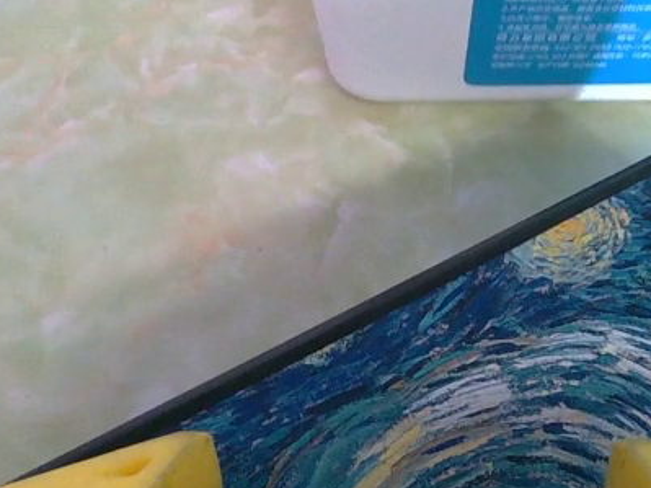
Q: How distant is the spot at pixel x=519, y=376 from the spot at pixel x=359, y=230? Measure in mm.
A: 118 millimetres
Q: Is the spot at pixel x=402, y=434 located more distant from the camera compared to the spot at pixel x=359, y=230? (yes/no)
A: no
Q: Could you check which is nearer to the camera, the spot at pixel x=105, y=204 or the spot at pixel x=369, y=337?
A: the spot at pixel x=369, y=337
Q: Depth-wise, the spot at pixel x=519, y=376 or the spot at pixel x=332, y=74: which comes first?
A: the spot at pixel x=519, y=376
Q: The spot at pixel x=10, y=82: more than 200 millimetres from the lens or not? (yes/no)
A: yes
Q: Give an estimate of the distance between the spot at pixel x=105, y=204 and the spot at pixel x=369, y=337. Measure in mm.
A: 150 millimetres
